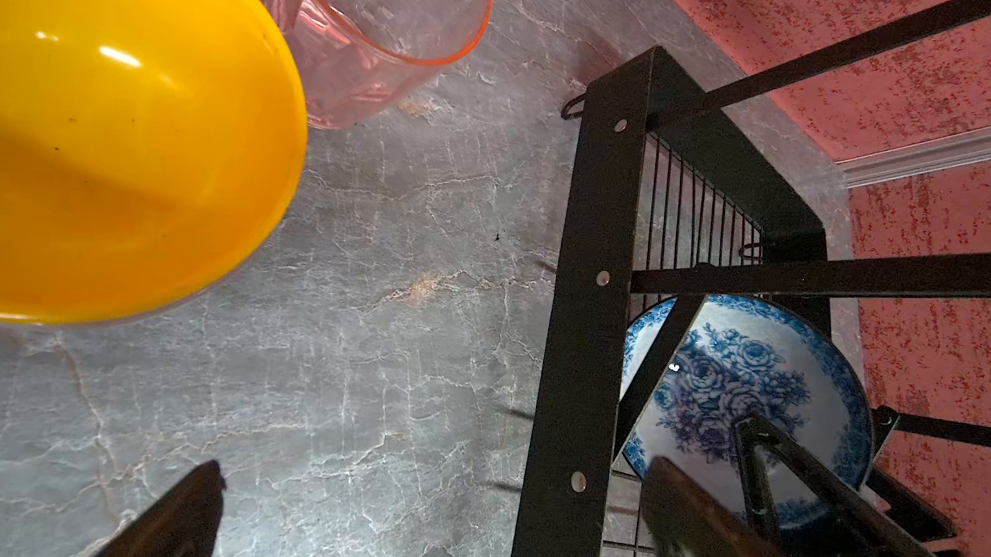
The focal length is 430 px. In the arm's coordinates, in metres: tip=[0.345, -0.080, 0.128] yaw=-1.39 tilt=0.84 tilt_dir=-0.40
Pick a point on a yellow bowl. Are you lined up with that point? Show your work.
Yellow bowl: pixel (69, 113)
Spot straight below the gripper: (290, 411)
Gap right in the image: about -0.087 m
Gap up in the image: about 0.100 m
Image right, in the arm's axes = (cos(yaw), sin(yaw)) = (cos(-1.39), sin(-1.39)) = (0.180, -0.984)
Image up, in the arm's axes = (-sin(yaw), cos(yaw)) = (0.984, 0.180)
Move = gap right * image right + gap up * image up = -0.087 * (0.180, -0.984) + 0.100 * (0.984, 0.180) = (0.083, 0.104) m
Goal = tip + move = (0.345, -0.080) + (0.083, 0.104) = (0.428, 0.024) m
Length of the move = sqrt(0.083^2 + 0.104^2) = 0.133 m
Lined up (within 0.02 m)? 0.133 >= 0.02, so no
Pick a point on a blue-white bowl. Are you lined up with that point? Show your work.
Blue-white bowl: pixel (754, 361)
Spot straight below the gripper: (290, 411)
Gap right in the image: about 0.242 m
Gap up in the image: about 0.018 m
Image right, in the arm's axes = (cos(yaw), sin(yaw)) = (cos(-1.39), sin(-1.39)) = (0.180, -0.984)
Image up, in the arm's axes = (-sin(yaw), cos(yaw)) = (0.984, 0.180)
Move = gap right * image right + gap up * image up = 0.242 * (0.180, -0.984) + 0.018 * (0.984, 0.180) = (0.061, -0.235) m
Goal = tip + move = (0.345, -0.080) + (0.061, -0.235) = (0.406, -0.315) m
Length of the move = sqrt(0.061^2 + (-0.235)^2) = 0.243 m
Lined up (within 0.02 m)? 0.243 >= 0.02, so no
